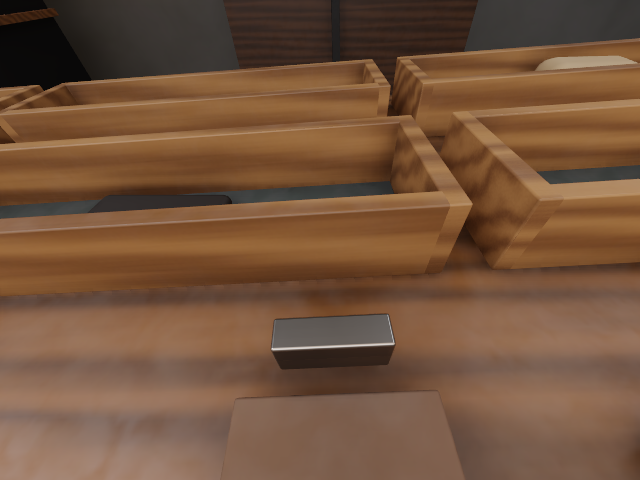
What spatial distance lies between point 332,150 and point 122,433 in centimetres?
33.5

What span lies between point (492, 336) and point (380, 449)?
0.144 m

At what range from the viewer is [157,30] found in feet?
6.705

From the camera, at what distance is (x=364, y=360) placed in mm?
155

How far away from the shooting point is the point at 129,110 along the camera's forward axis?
42.4 centimetres

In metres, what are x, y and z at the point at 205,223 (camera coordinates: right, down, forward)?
(-0.092, -0.013, 0.206)

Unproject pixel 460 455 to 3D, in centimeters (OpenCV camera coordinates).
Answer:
(9.0, 13.9, 16.6)

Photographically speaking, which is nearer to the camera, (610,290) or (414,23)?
(610,290)

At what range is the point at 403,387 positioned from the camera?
19.4 centimetres

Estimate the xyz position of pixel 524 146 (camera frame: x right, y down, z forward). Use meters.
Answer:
(0.267, -0.122, 0.336)

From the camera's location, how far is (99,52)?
213.7cm

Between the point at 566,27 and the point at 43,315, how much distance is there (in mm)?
3431

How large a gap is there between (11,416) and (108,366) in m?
0.066

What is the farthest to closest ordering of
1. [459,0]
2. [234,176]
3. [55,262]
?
[459,0] → [234,176] → [55,262]

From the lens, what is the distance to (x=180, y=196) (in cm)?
33.4

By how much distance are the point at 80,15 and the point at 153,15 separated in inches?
21.79

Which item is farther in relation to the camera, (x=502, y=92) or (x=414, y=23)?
(x=414, y=23)

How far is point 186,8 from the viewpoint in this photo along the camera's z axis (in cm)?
195.4

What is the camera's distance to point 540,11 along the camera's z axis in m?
2.012

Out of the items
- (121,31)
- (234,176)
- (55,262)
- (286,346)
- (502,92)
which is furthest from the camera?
(121,31)

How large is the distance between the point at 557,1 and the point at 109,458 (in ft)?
10.883

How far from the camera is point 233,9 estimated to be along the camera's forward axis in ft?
5.347

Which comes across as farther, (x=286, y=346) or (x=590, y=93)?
(x=590, y=93)
